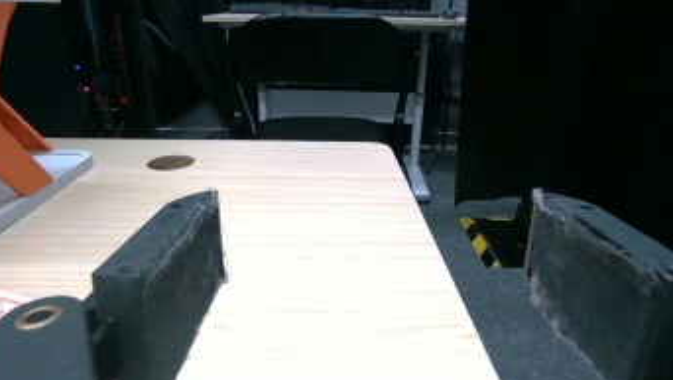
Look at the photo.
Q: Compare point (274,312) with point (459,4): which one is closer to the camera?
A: point (274,312)
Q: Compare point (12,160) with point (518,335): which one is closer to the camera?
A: point (12,160)
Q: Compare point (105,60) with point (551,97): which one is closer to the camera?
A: point (551,97)
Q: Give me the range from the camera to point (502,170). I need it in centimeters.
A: 130
